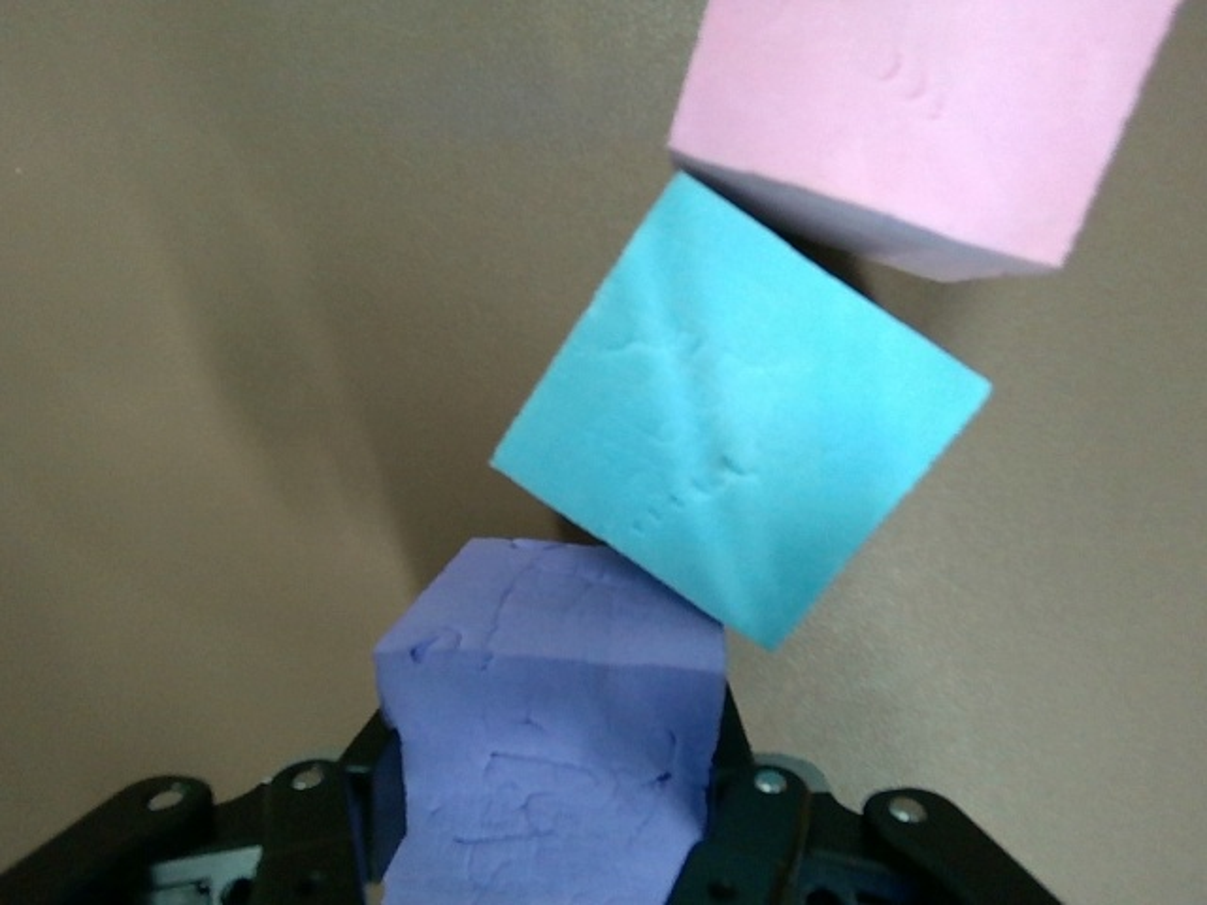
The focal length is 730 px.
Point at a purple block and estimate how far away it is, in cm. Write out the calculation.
Location: (551, 683)
Edge pixels: (391, 722), (717, 722)
Size in pixels = 717 - 391 = 326 px
True size ≈ 5.8 cm
Distance from the camera = focal length × true size / size in pixels = 730 × 5.8 / 326 = 13.0 cm
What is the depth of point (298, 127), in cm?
17.8
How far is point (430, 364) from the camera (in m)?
0.187
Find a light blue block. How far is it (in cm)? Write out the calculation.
Location: (736, 415)
Edge pixels: (583, 315), (880, 519)
Size in pixels = √((880 - 583)² + (519 - 315)²) = 360 px
True size ≈ 6.0 cm
Distance from the camera = focal length × true size / size in pixels = 730 × 6.0 / 360 = 12.2 cm
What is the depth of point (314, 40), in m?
0.173
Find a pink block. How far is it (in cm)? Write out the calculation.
Location: (925, 136)
Edge pixels: (670, 140), (1117, 140)
Size in pixels = 1117 - 670 = 447 px
True size ≈ 6.4 cm
Distance from the camera = focal length × true size / size in pixels = 730 × 6.4 / 447 = 10.5 cm
